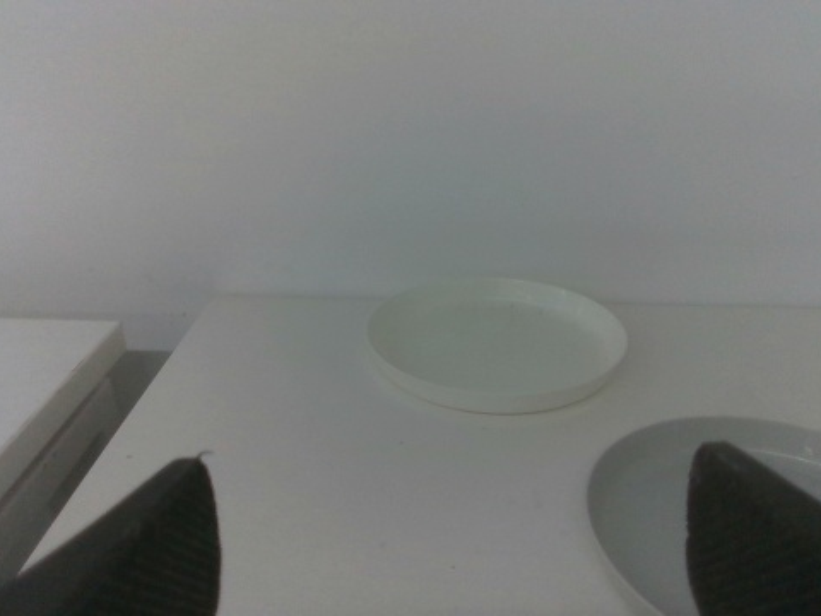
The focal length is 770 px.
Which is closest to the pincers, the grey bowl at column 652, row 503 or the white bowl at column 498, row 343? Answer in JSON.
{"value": "grey bowl"}
